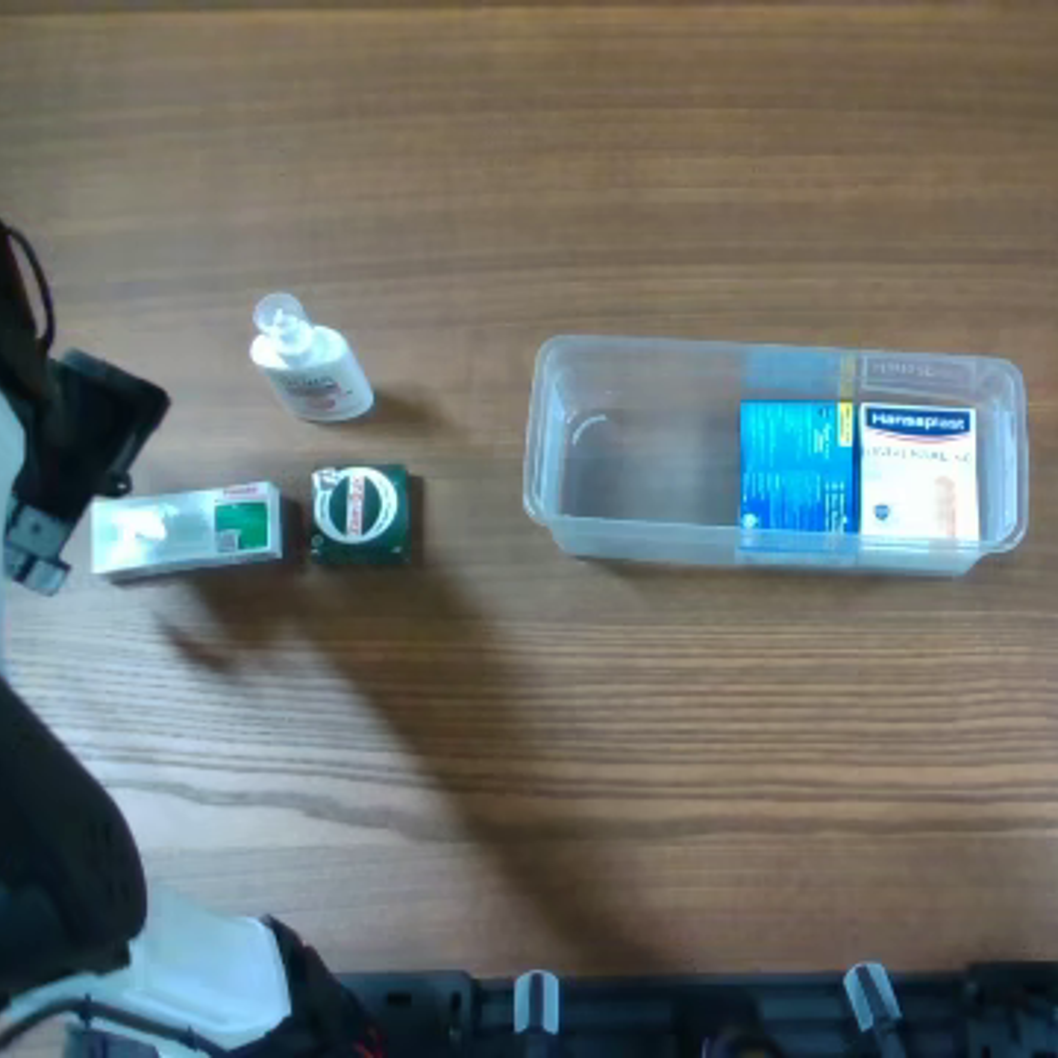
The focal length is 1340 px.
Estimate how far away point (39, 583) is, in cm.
75.5
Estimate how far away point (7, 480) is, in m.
0.56
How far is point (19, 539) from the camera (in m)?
0.73
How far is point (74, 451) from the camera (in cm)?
70.2
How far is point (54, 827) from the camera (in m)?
0.44
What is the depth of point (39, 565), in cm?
75.6
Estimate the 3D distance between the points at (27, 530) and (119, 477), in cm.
5.6
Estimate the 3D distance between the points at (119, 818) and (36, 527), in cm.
29.4
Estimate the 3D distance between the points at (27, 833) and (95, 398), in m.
0.38
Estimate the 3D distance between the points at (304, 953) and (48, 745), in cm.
29.3
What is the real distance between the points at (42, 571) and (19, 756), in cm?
35.6
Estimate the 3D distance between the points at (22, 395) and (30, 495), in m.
0.12
